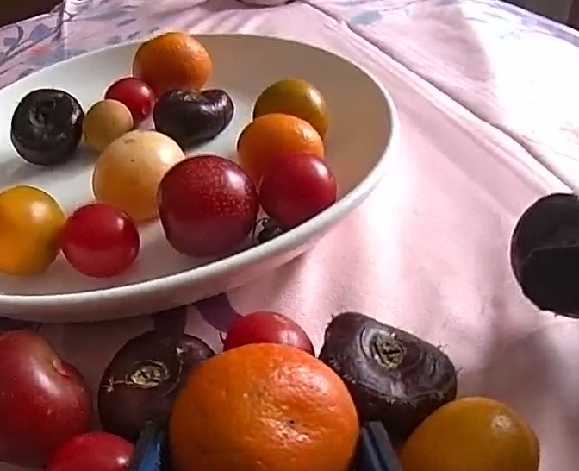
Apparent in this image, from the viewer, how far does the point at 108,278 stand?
0.651 feet

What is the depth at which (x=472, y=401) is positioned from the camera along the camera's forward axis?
0.129m

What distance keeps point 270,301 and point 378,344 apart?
0.056 metres

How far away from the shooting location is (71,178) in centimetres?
26.4

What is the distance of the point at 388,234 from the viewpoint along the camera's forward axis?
229 millimetres

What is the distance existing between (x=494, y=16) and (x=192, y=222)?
1.387 feet

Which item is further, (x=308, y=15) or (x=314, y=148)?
(x=308, y=15)

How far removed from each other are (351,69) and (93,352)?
0.204 m

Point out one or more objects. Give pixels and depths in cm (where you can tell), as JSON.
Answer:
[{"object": "cherry tomato", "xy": [83, 464], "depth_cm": 12.2}, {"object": "white plate", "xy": [355, 187]}, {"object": "yellow-orange fruit", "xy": [471, 455], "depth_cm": 11.5}, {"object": "red plum", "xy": [22, 395], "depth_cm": 12.9}]

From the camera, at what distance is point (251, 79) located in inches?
13.00

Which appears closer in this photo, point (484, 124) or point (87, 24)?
point (484, 124)

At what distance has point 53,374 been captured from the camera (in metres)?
0.139

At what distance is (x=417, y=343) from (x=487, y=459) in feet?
0.163

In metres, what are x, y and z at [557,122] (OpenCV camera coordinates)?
(0.173, -0.078, 0.310)

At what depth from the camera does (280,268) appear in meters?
0.212

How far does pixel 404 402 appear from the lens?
138 millimetres

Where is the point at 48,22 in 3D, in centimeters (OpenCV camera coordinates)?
(-27.8, -26.1, 54.9)

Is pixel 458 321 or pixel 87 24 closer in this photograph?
pixel 458 321
